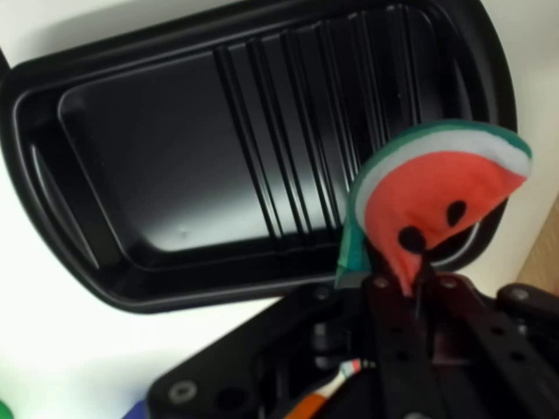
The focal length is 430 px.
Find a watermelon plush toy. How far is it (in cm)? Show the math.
Pixel: (441, 181)
Edges: (373, 156), (452, 235)
Size in pixels = √((452 − 373)² + (235 − 156)²) = 112 px
Real size ≈ 3.8 cm
Depth = focal length × real size ÷ size in pixels = 430 × 3.8 ÷ 112 = 14.6 cm
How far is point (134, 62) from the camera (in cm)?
19.8
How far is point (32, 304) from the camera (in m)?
0.308
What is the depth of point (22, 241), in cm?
28.3
